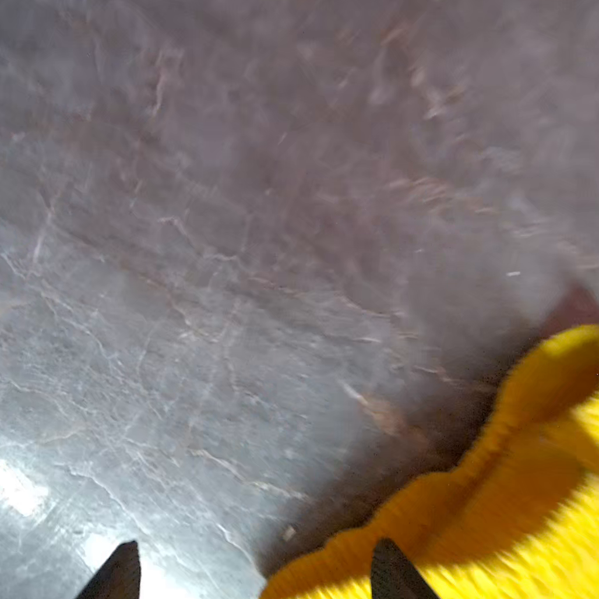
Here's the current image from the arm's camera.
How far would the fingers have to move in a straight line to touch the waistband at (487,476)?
118 millimetres
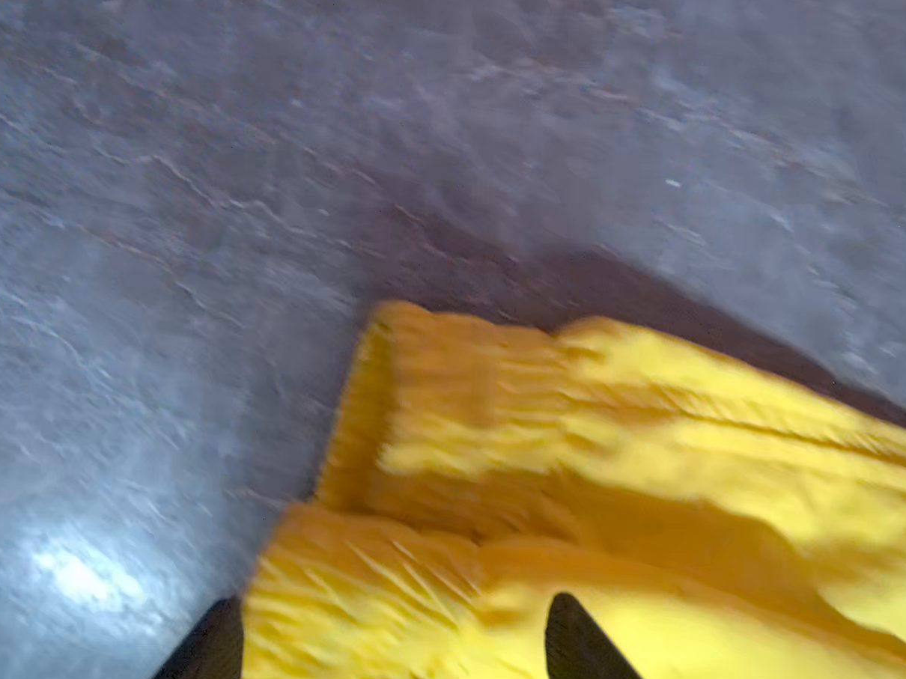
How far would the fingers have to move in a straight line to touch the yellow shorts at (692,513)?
114 millimetres
